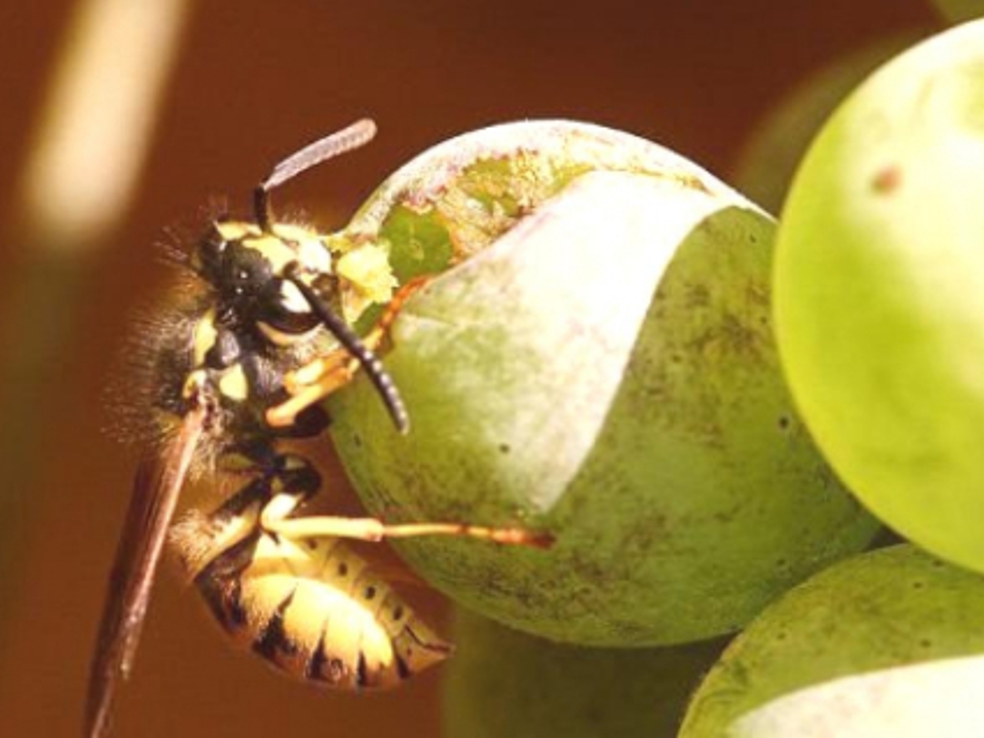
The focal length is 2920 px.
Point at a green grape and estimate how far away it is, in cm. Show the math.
Location: (591, 392)
Endpoints: (466, 137), (711, 632)
Size in the image = √((711 - 466)² + (632 - 137)²) = 552 px
Physical size ≈ 1.6 cm
Depth = focal length × physical size / size in the image = 2920 × 1.6 / 552 = 8.5 cm
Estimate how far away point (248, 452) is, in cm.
9.8
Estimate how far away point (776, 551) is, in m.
0.09
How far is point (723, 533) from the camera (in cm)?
8.5
